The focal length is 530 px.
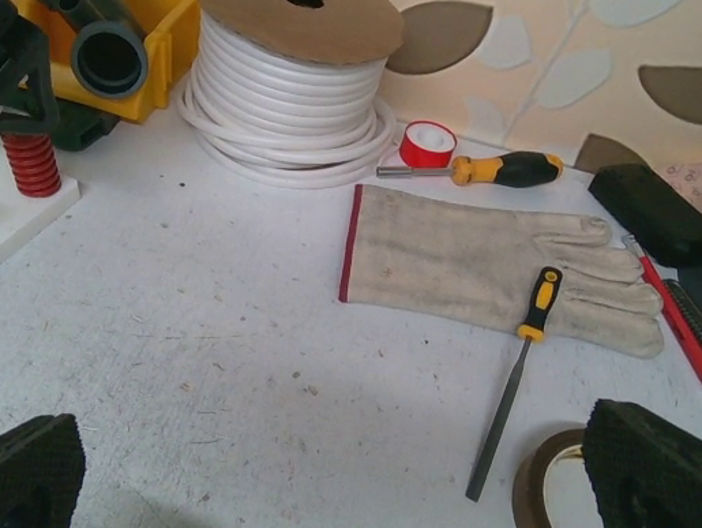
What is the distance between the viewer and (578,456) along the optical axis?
33.3 centimetres

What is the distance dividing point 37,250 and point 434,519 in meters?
0.31

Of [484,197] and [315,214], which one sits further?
[484,197]

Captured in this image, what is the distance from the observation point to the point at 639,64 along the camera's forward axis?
50.2cm

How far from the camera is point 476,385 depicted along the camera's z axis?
1.167 feet

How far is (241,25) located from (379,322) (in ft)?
0.76

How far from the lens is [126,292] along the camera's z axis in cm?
34.5

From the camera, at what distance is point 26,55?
280 millimetres

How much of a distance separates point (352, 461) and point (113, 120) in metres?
0.34

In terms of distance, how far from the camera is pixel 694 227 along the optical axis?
47.2 cm

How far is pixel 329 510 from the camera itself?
11.15 inches

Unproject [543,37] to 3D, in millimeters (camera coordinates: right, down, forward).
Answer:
(180, -212, 499)

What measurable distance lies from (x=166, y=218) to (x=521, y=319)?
0.882 feet

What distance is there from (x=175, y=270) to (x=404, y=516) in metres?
0.21

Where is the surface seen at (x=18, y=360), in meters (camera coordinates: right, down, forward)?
(-0.195, 0.057, 0.299)

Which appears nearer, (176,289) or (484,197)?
(176,289)

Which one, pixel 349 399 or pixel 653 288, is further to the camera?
pixel 653 288

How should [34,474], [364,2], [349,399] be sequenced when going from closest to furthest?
[34,474], [349,399], [364,2]

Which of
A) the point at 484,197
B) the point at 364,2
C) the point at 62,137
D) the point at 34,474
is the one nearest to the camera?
the point at 34,474

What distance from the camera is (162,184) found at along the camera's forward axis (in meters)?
0.42

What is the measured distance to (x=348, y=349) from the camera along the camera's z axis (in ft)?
1.16

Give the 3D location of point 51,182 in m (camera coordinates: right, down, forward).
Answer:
(-0.214, -0.058, 0.363)

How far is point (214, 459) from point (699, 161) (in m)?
0.55
